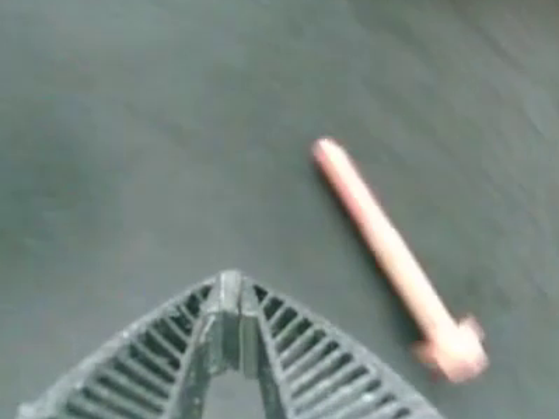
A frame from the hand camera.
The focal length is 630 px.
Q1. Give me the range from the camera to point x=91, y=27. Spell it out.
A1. seven inches

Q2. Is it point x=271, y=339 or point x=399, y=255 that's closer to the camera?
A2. point x=271, y=339

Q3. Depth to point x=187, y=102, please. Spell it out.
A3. seven inches

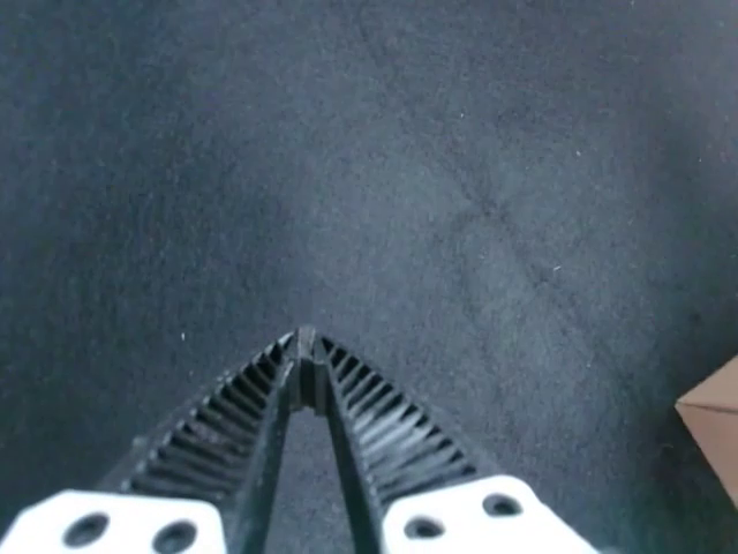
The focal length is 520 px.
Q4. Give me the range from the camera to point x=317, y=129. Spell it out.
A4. seven inches

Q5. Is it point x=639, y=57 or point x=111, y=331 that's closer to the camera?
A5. point x=111, y=331

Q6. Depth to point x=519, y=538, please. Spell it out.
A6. three inches

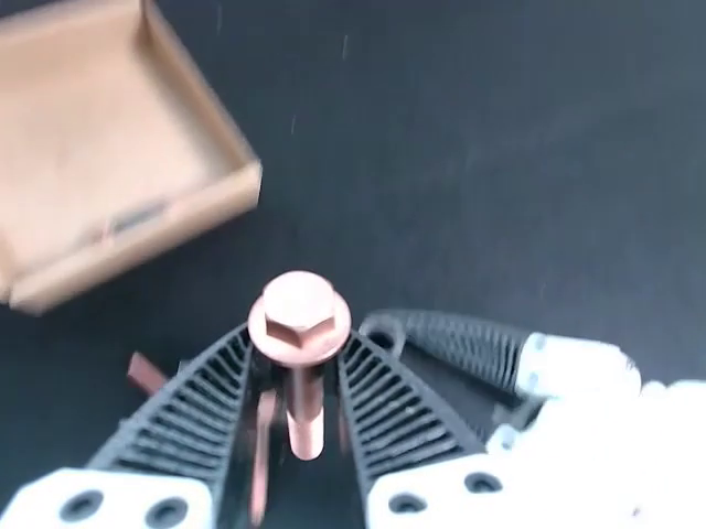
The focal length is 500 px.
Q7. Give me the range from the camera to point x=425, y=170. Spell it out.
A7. fifteen inches

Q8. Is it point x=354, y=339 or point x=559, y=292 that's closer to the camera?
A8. point x=354, y=339

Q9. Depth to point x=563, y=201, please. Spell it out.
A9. fifteen inches

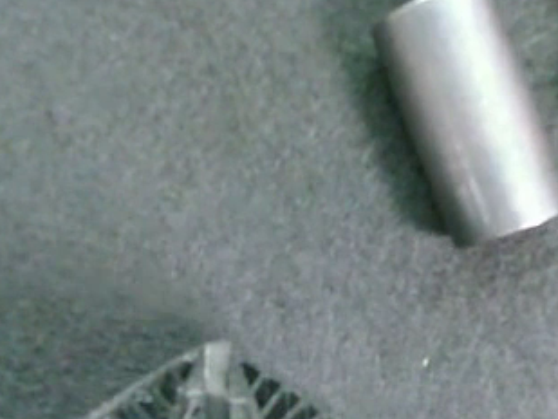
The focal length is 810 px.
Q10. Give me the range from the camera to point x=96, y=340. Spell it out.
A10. five inches

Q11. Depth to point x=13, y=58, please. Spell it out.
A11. five inches

